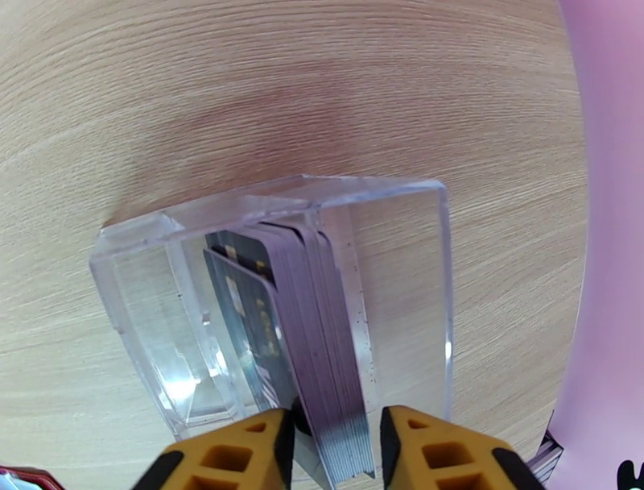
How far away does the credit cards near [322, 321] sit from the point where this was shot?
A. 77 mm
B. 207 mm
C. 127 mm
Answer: A.
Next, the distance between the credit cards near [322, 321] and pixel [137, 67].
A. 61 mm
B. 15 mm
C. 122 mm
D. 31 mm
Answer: C.
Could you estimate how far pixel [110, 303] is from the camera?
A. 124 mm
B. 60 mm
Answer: A.
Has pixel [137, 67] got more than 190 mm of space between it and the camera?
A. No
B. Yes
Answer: A.
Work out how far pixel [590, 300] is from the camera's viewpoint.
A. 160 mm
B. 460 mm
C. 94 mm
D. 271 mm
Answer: D.
